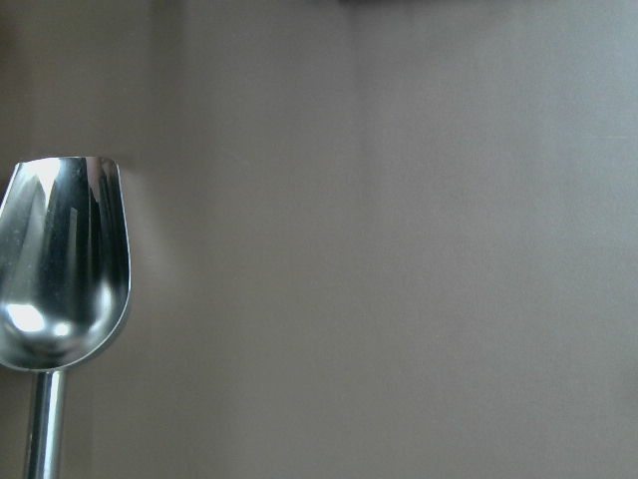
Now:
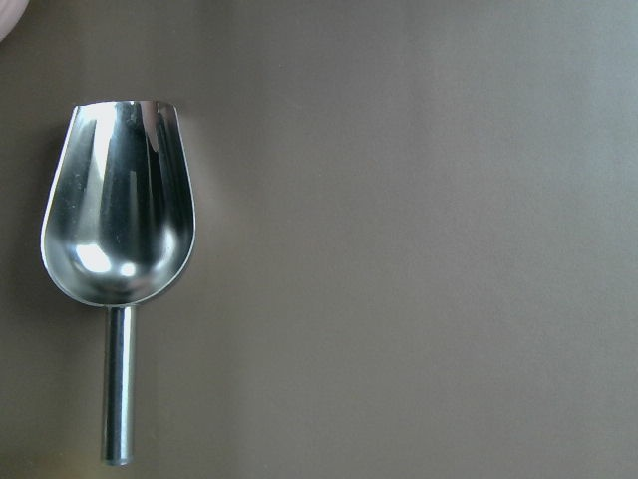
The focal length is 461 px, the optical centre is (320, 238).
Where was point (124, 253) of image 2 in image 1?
[61, 311]
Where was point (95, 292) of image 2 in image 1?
[24, 355]
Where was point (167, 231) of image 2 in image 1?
[104, 288]
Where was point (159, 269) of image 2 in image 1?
[94, 329]
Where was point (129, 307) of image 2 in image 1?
[57, 372]
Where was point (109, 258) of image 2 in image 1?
[43, 317]
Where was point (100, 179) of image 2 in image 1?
[40, 235]
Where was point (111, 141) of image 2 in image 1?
[53, 196]
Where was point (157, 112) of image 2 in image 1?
[100, 167]
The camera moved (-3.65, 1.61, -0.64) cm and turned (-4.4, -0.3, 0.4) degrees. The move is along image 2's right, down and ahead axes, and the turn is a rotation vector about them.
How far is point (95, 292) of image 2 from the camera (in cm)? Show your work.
Match in image 1: (24, 355)
Lens distortion: small
With the camera's turn undone = (24, 355) rotated by (4.4, 0.3, -0.4) degrees = (33, 320)
Parallax in x = 33 − 95 = -62 px
Pixels from centre = 33 − 320 = -287 px
Depth = (focal length × move right − pixels from centre × move ahead) / parallax = (461 × (-3.65) − (-287) × (-0.64)) / (-62) = (-1682.65 − 183.68) / (-62) = -1866.33 / (-62) = 30.1 cm
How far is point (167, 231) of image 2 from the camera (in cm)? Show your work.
Match in image 1: (104, 288)
Lens distortion: small
With the camera's turn undone = (104, 288) rotated by (4.4, 0.3, -0.4) degrees = (108, 254)
Parallax in x = 108 − 167 = -59 px
Pixels from centre = 108 − 320 = -212 px
Depth = (focal length × move right − pixels from centre × move ahead) / parallax = (461 × (-3.65) − (-212) × (-0.64)) / (-59) = (-1682.65 − 135.68) / (-59) = -1818.33 / (-59) = 30.8 cm
